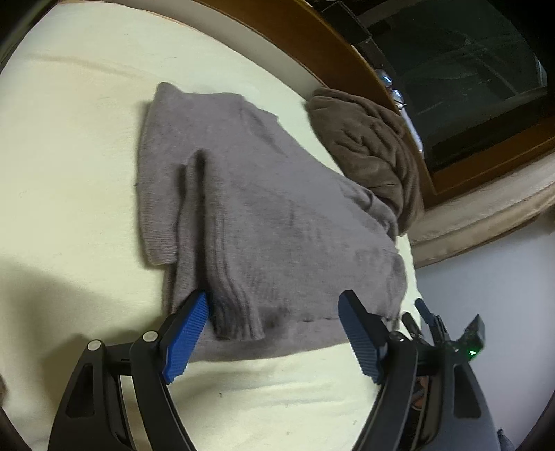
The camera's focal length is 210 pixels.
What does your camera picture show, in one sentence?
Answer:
It shows a gripper with blue fingertips reaching over a grey-mauve knitted garment that lies on a pale table.
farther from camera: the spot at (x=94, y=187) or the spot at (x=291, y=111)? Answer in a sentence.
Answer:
In terms of distance to the camera, between the spot at (x=94, y=187) and the spot at (x=291, y=111) the larger belongs to the spot at (x=291, y=111).
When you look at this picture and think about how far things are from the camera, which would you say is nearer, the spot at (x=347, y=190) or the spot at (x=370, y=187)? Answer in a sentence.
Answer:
Depth-wise, of the spot at (x=347, y=190) and the spot at (x=370, y=187), the nearer is the spot at (x=347, y=190).
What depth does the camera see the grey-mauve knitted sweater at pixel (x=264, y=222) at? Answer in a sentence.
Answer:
Seen from the camera, the grey-mauve knitted sweater at pixel (x=264, y=222) lies at a depth of 16.0 cm.
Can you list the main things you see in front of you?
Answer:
I see a knitted garment, a bunched-up brownish cloth, a pale tabletop and black gripper parts with blue tips.
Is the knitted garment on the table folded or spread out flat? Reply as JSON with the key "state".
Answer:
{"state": "folded"}
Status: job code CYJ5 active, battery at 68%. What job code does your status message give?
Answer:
CYJ5
